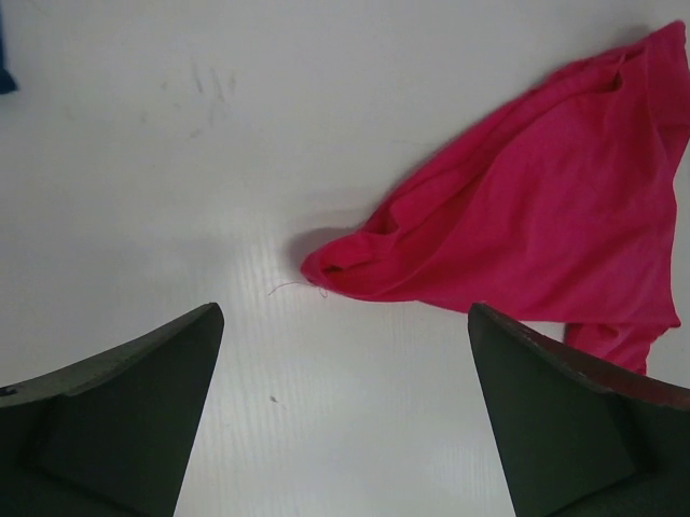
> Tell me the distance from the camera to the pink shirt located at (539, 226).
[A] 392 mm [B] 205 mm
[A]
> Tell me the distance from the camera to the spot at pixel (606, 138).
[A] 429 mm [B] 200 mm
[A]
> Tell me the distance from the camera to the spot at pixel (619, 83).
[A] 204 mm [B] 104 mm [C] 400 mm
[C]
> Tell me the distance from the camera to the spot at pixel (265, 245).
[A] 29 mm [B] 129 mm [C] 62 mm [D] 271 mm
[D]
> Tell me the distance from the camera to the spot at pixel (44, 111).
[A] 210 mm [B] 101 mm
[A]
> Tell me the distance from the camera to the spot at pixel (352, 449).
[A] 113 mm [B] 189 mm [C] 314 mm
[C]
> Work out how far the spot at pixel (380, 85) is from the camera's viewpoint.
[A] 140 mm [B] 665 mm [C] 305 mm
[C]
